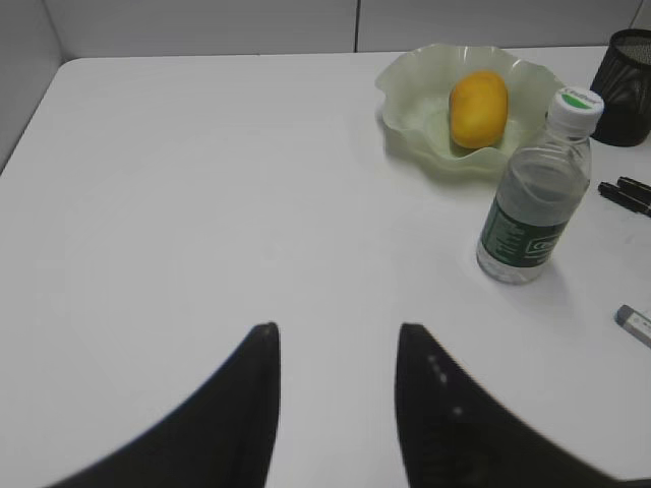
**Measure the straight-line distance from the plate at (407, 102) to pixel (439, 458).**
54.2 centimetres

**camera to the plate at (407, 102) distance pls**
58.3 centimetres

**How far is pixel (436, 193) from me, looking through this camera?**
50.5 centimetres

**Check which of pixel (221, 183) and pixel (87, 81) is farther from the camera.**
Pixel (87, 81)

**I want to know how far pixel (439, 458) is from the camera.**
7.9 centimetres

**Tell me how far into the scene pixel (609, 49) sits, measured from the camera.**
53.3 centimetres

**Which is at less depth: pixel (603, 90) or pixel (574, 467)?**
Pixel (574, 467)

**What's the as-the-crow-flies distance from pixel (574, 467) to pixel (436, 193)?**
45.1 centimetres

